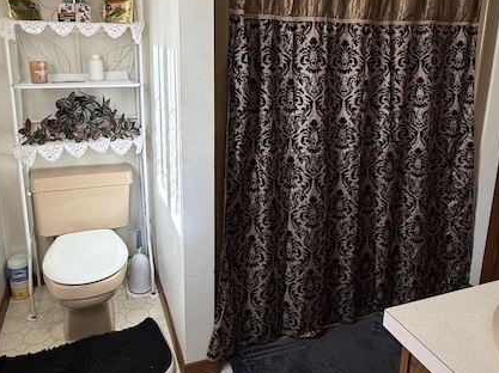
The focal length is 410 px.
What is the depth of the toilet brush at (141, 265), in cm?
227.5
